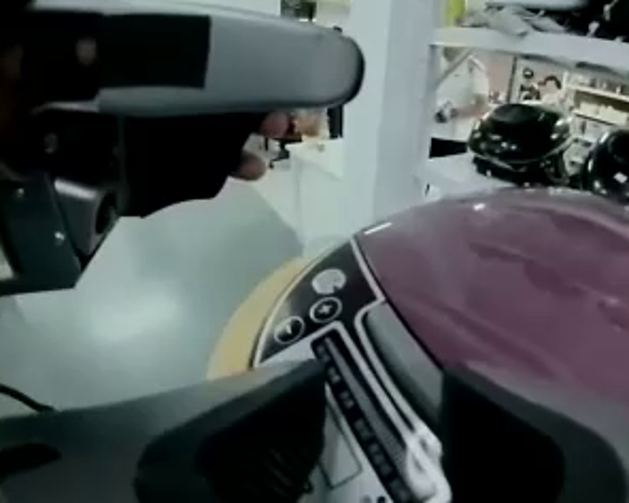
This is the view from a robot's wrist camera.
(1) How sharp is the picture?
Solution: It is rather soft and blurry, with little fine detail.
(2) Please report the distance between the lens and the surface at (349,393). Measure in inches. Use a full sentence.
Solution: The distance from the camera to the surface at (349,393) is 5.0 in.
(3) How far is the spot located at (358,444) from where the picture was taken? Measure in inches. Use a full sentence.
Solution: The camera sees the spot located at (358,444) at a depth of 4.5 in.
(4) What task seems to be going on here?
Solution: Possibly operating a rounded appliance
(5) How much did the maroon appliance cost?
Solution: Can't tell from the photo
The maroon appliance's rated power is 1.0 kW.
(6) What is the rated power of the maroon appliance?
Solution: The maroon appliance is rated at 1.0 kW.
